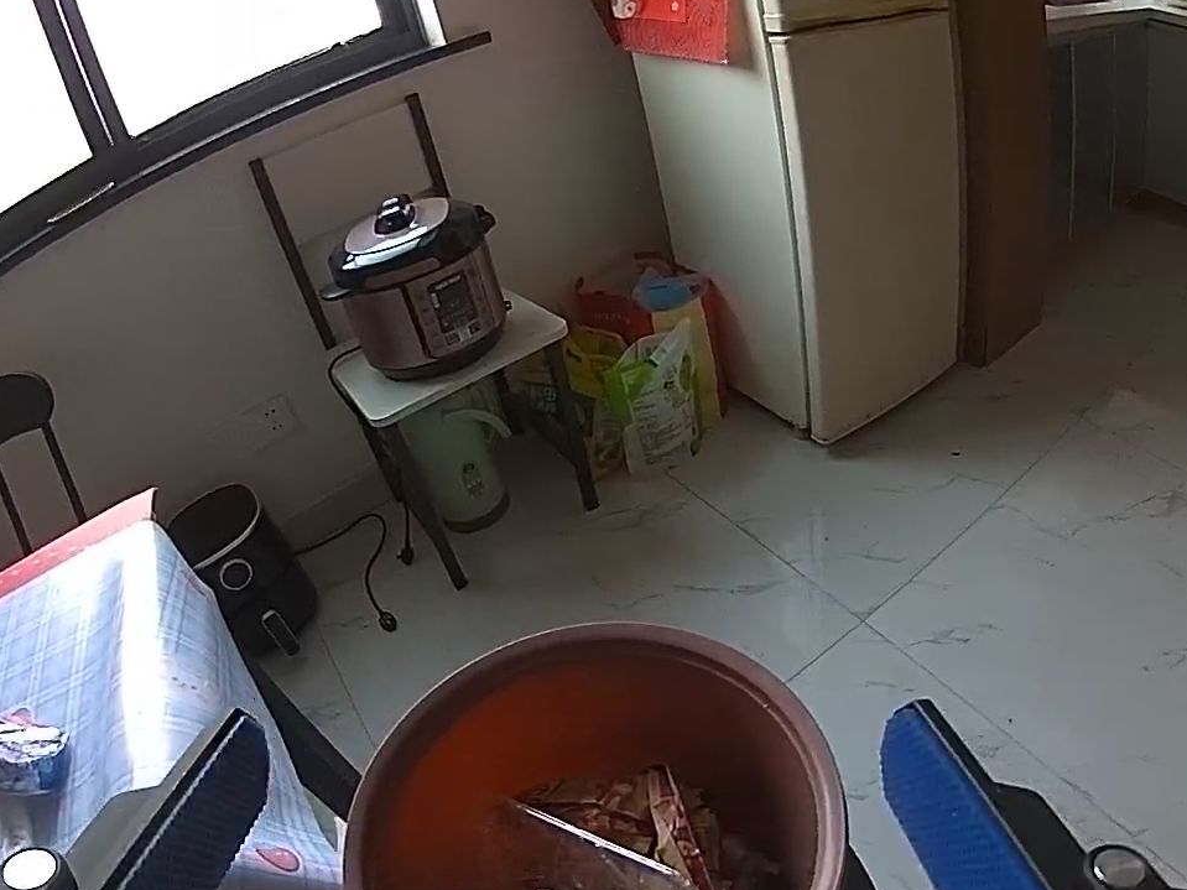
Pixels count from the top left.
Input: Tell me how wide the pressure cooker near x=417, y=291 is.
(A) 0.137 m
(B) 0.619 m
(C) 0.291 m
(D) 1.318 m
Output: C
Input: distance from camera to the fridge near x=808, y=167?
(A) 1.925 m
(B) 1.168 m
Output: B
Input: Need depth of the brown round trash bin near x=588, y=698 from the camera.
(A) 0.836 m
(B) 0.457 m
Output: B
